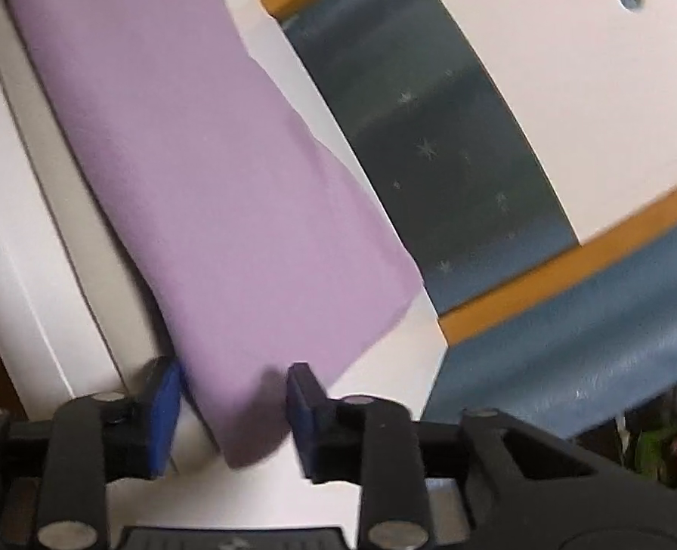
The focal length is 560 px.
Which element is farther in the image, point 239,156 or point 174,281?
point 239,156

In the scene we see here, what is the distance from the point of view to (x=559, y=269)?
18.76 inches

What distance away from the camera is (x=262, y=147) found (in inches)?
10.03

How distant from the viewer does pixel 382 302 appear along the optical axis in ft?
0.916

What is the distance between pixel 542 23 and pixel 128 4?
37.7 cm

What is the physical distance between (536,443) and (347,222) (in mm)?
214

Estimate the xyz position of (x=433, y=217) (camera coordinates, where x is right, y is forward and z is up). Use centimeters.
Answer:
(13.6, 79.3, 7.9)

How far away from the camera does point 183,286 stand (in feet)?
0.537

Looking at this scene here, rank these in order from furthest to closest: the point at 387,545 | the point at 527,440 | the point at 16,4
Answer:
1. the point at 16,4
2. the point at 527,440
3. the point at 387,545

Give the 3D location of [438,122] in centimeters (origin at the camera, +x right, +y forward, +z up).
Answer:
(14.5, 76.4, 21.0)

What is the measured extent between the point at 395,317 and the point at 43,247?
0.586ft

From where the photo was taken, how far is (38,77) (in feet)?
0.540

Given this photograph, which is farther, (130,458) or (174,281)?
(174,281)

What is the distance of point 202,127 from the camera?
0.218m

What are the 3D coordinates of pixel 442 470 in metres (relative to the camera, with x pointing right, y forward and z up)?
(0.019, 0.092, -0.033)

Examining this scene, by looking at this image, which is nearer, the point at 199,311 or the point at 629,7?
the point at 199,311

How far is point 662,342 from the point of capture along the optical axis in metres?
0.656

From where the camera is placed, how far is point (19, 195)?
0.154 metres

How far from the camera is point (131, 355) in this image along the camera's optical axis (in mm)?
162

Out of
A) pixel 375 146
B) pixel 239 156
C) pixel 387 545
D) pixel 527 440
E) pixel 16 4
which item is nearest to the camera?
pixel 387 545

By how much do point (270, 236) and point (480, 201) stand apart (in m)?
0.598

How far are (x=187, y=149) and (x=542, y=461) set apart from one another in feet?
0.547

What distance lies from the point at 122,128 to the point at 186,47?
88 mm
